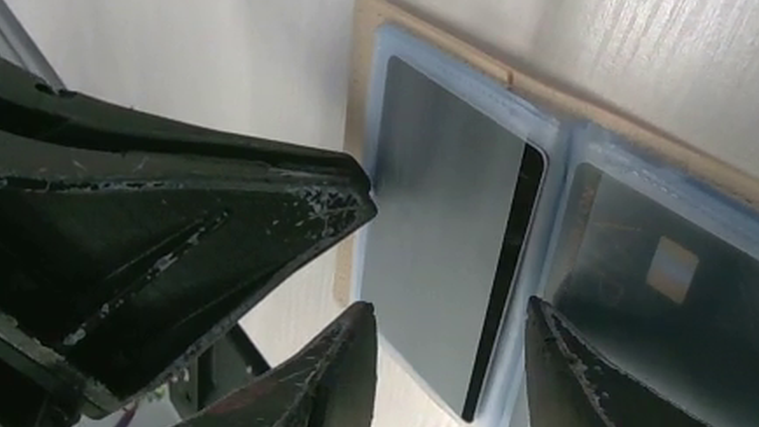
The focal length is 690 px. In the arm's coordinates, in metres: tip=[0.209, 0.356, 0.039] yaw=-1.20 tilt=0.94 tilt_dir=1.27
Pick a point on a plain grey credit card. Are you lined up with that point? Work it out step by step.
Plain grey credit card: at (443, 219)
Spot straight below the gripper: (513, 289)
Error right in the picture: about -0.026 m
Error up in the picture: about 0.011 m
Picture right, in the arm's axes = (cos(yaw), sin(yaw)) = (cos(-1.20), sin(-1.20)) = (0.362, -0.932)
Picture up, in the arm's axes = (-sin(yaw), cos(yaw)) = (0.932, 0.362)
Move = error right * picture right + error up * picture up = -0.026 * (0.362, -0.932) + 0.011 * (0.932, 0.362) = (0.001, 0.028) m
Goal = tip + move = (0.209, 0.356) + (0.001, 0.028) = (0.210, 0.384) m
Length of the move = sqrt(0.001^2 + 0.028^2) = 0.028 m
Lined up (within 0.02 m)? 0.028 >= 0.02, so no
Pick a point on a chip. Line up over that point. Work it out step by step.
Chip: at (672, 266)
Spot straight below the gripper: (513, 289)
Error right in the picture: about 0.041 m
Error up in the picture: about 0.020 m
Picture right, in the arm's axes = (cos(yaw), sin(yaw)) = (cos(-1.20), sin(-1.20)) = (0.362, -0.932)
Picture up, in the arm's axes = (-sin(yaw), cos(yaw)) = (0.932, 0.362)
Move = error right * picture right + error up * picture up = 0.041 * (0.362, -0.932) + 0.020 * (0.932, 0.362) = (0.033, -0.031) m
Goal = tip + move = (0.209, 0.356) + (0.033, -0.031) = (0.242, 0.325) m
Length of the move = sqrt(0.033^2 + (-0.031)^2) = 0.045 m
Lined up before moving (within 0.02 m)? 0.045 >= 0.02, so no
